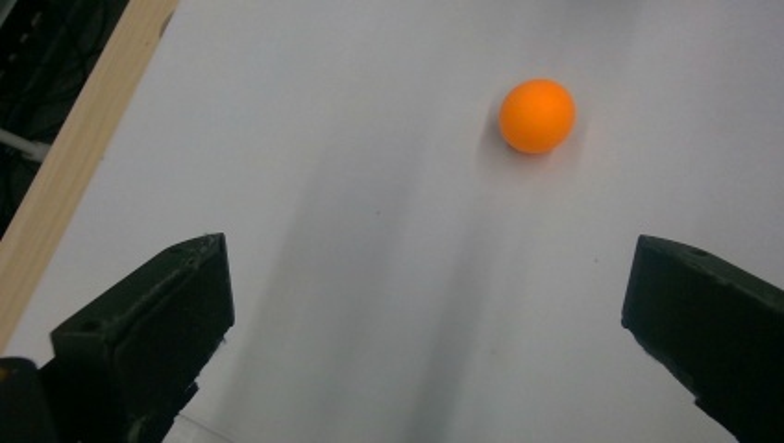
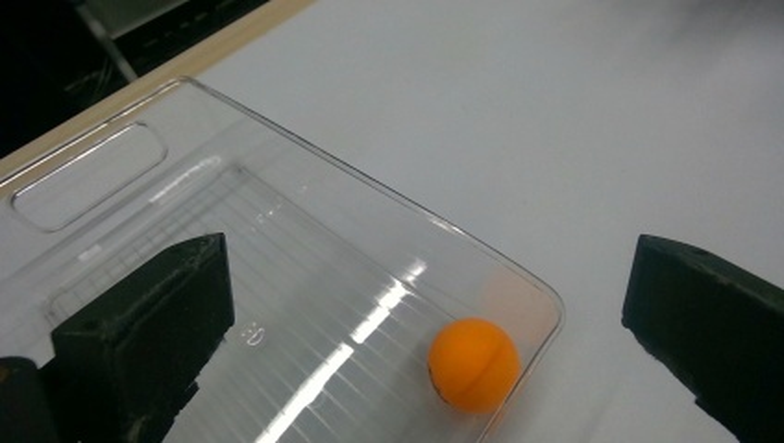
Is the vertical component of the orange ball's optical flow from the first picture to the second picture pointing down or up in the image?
down
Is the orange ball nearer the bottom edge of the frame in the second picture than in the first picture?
yes
